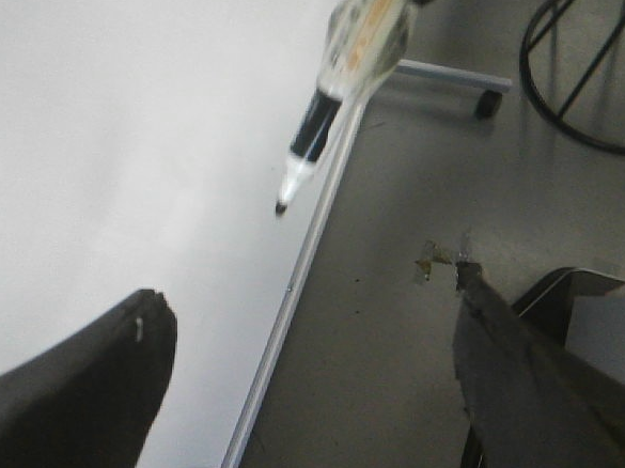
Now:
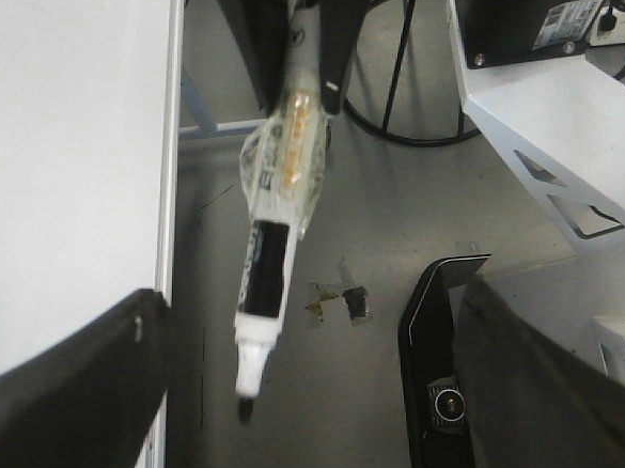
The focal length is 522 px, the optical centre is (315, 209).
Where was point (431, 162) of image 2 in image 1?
[598, 167]
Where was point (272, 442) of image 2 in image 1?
[343, 369]
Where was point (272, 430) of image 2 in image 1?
[347, 358]
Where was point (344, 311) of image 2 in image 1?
[452, 280]
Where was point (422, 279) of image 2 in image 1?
[545, 279]
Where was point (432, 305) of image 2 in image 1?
[550, 304]
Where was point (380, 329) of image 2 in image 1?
hidden
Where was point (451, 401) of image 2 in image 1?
hidden
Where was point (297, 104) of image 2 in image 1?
moved
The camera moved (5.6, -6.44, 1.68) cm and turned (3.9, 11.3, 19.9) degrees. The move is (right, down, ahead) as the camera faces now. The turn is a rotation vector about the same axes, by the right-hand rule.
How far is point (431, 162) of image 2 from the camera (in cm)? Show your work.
Same point in image 1: (598, 167)
Lens distortion: small
Corrected for the turn = (598, 167) rotated by (-3.9, -11.3, -19.9) degrees = (454, 135)
Disparity in y = 135 - 162 = -27 px
Pixels from centre = 135 - 209 = -74 px
Depth = (focal length × move down - pixels from centre × move ahead) / disparity = (522 × (-6.44) - (-74) × 1.68) / (-27) = (-3361.68 - (-124.32)) / (-27) = -3237.36 / (-27) = 119.9 cm
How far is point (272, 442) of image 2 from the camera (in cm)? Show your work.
Same point in image 1: (343, 369)
Lens distortion: small
Corrected for the turn = (343, 369) rotated by (-3.9, -11.3, -19.9) degrees = (302, 406)
Disparity in y = 406 - 442 = -36 px
Pixels from centre = 406 - 209 = 197 px
Depth = (focal length × move down - pixels from centre × move ahead) / disparity = (522 × (-6.44) - 197 × 1.68) / (-36) = (-3361.68 - 330.96) / (-36) = -3692.64 / (-36) = 102.6 cm
